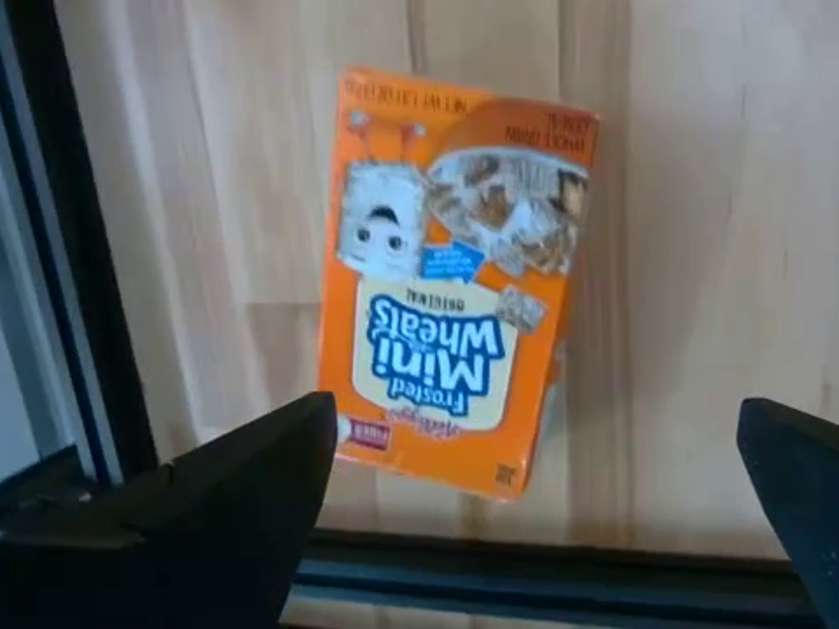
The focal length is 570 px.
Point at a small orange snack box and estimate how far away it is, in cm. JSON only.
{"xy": [462, 163], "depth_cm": 15.5}
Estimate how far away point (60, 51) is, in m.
0.207
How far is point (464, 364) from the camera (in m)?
0.174
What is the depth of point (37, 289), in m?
0.221
